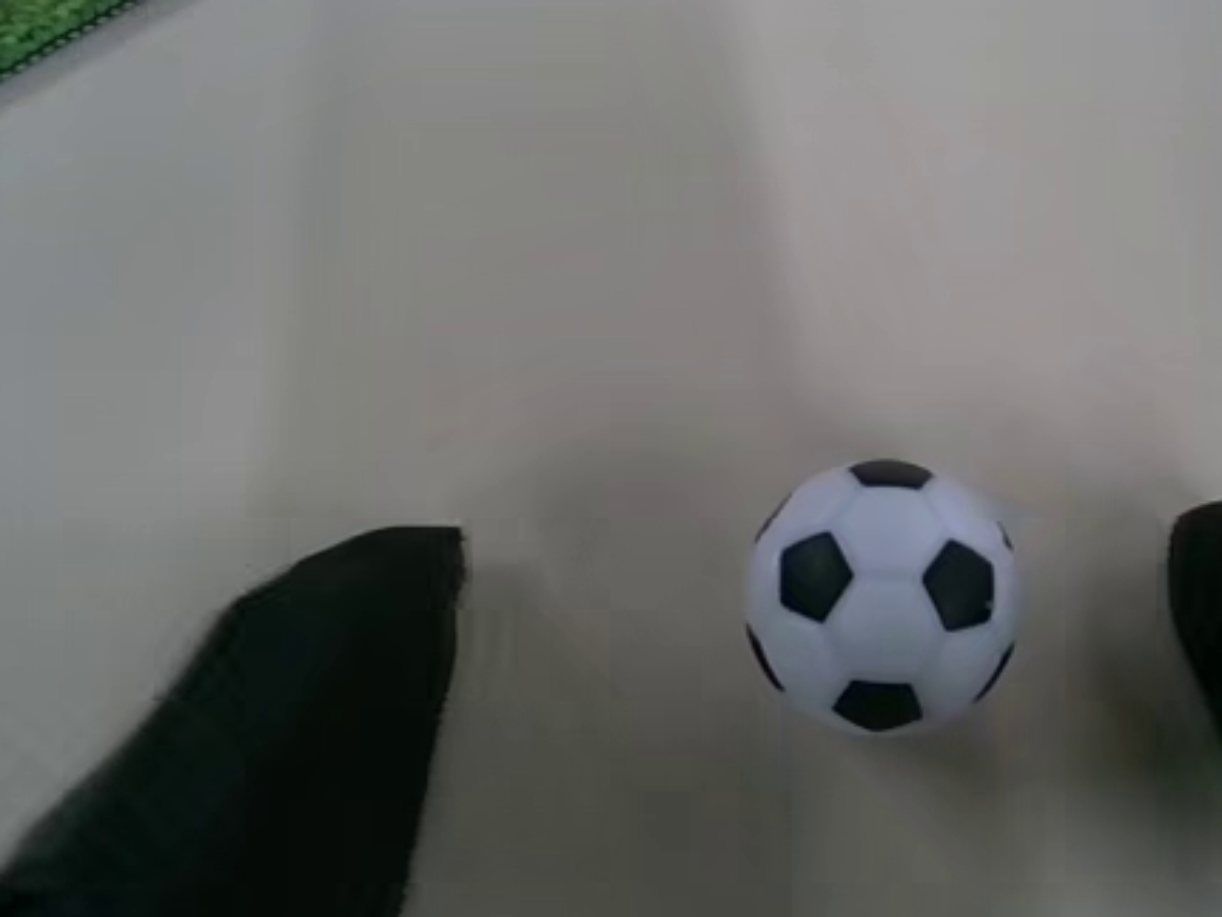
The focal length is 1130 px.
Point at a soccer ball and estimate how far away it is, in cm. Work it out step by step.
Pixel: (884, 588)
Edge pixels: (747, 598), (1018, 598)
Span in the image = 1018 - 747 = 271 px
Real span ≈ 2.1 cm
Distance = focal length * real span / span in the image = 1130 * 2.1 / 271 = 8.8 cm
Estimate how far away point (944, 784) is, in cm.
9.6
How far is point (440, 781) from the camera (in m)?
0.094
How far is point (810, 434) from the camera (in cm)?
11.3
